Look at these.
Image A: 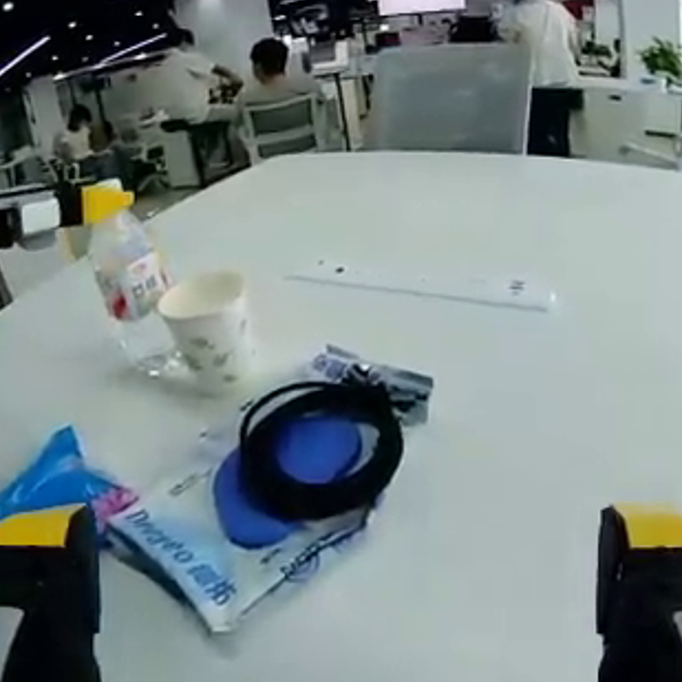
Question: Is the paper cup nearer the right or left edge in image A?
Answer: left

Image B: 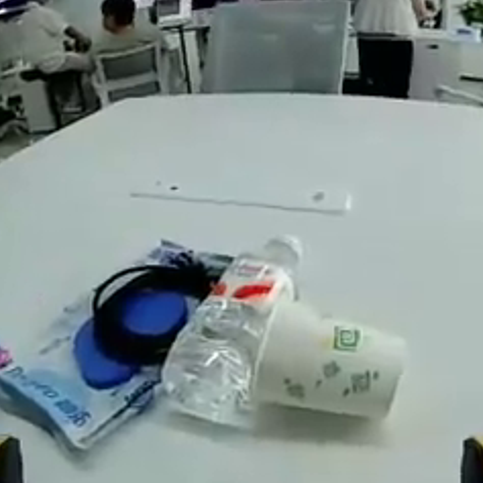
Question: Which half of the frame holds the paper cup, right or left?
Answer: right

